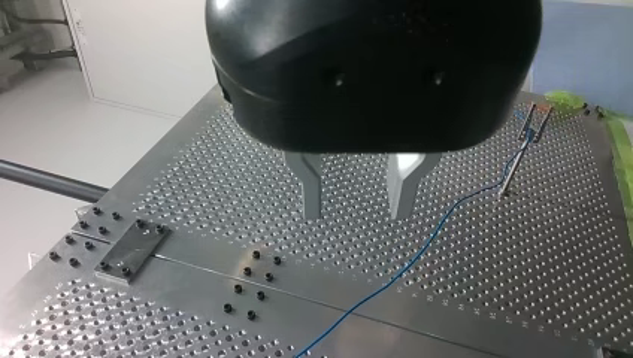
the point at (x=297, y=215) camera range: 0.682m
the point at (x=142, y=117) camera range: 2.048m
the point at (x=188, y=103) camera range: 1.966m
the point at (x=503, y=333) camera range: 0.558m
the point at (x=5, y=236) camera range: 1.547m
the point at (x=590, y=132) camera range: 0.942m
